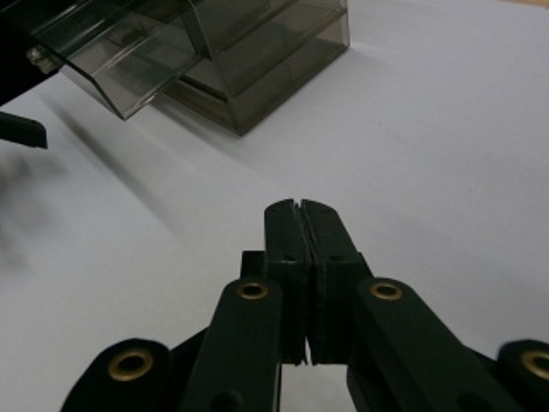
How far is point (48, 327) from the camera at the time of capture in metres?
0.223

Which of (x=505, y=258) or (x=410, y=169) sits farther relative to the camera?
(x=410, y=169)

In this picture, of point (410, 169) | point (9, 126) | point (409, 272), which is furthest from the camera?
point (9, 126)

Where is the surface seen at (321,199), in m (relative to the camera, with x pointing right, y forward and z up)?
(0.030, 0.236, 0.004)

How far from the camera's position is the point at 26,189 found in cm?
31.6

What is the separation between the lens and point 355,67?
311 millimetres

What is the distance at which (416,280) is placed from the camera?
0.624ft

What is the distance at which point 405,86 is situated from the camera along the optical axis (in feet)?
0.930

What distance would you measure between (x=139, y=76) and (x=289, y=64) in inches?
4.68

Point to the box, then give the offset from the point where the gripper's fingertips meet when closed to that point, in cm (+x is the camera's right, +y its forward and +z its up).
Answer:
[203, 47], offset (-5.0, 11.6, 10.4)

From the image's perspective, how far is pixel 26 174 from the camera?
330 mm

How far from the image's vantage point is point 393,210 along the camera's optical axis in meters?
0.219

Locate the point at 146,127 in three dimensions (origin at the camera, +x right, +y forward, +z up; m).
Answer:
(-0.114, 0.329, 0.070)

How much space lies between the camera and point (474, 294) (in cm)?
18.0

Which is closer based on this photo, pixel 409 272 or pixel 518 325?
pixel 518 325

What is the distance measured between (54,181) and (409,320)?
0.330 metres

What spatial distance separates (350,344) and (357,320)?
0.033ft

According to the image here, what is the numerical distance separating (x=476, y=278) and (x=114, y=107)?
0.703 ft
